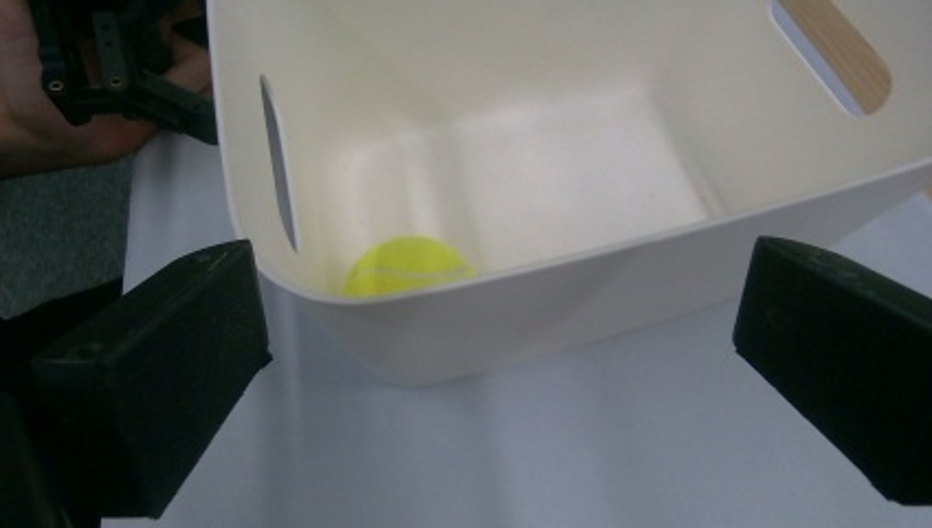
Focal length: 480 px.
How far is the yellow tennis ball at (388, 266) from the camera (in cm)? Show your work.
True span ≈ 6.6 cm
Edges: (347, 274), (460, 255)
Span in the image = sqrt((460 - 347)^2 + (274 - 255)^2) = 115 px
Distance = focal length * true span / span in the image = 480 * 6.6 / 115 = 27.5 cm
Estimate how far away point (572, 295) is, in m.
0.15
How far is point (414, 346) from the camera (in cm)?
15.9
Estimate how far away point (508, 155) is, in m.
0.31
